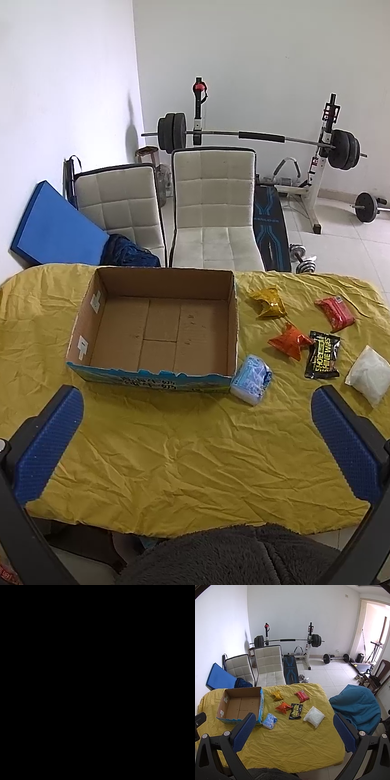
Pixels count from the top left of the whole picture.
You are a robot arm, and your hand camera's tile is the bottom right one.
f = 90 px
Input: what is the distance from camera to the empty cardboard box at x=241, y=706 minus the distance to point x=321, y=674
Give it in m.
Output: -1.476 m
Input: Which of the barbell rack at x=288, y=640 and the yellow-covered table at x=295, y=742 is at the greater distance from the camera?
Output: the barbell rack
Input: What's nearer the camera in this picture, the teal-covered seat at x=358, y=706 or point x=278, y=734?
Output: point x=278, y=734
